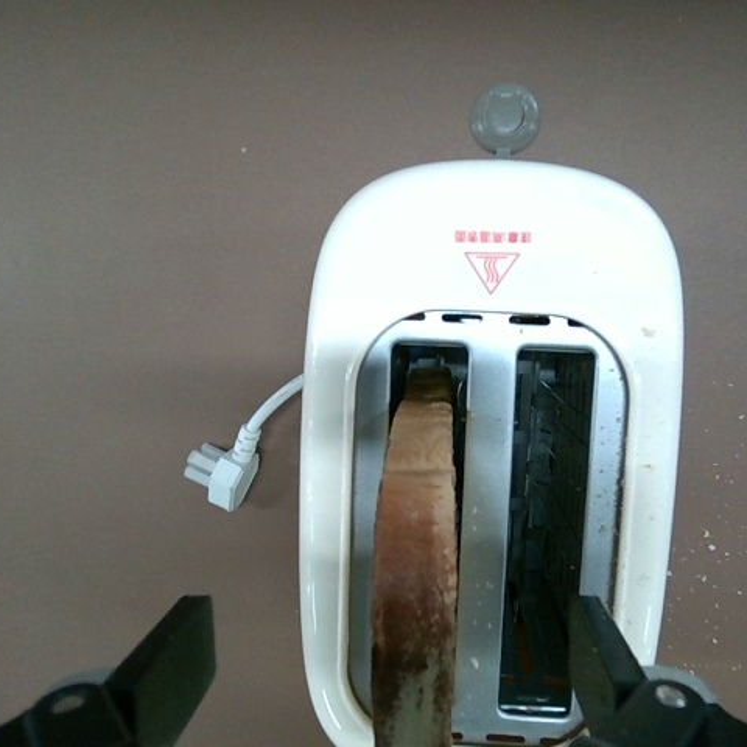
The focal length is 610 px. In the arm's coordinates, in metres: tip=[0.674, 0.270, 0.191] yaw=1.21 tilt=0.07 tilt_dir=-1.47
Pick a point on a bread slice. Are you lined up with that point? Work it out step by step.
Bread slice: pixel (414, 603)
Where the gripper would land: (393, 608)
Gap right in the image ≈ 0.010 m
Gap up in the image ≈ 0.020 m
Image right, in the arm's axes = (cos(yaw), sin(yaw)) = (cos(1.21), sin(1.21)) = (0.353, 0.936)
Image up, in the arm's axes = (-sin(yaw), cos(yaw)) = (-0.936, 0.353)
Move = gap right × image right + gap up × image up = 0.010 × (0.353, 0.936) + 0.020 × (-0.936, 0.353) = (-0.015, 0.016) m
New position = tip + move = (0.674, 0.270) + (-0.015, 0.016) = (0.659, 0.286) m
Distance to move = √((-0.015)² + 0.016²) = 0.022 m
Lined up (within 0.02 m)? 0.022 ≥ 0.02, so no
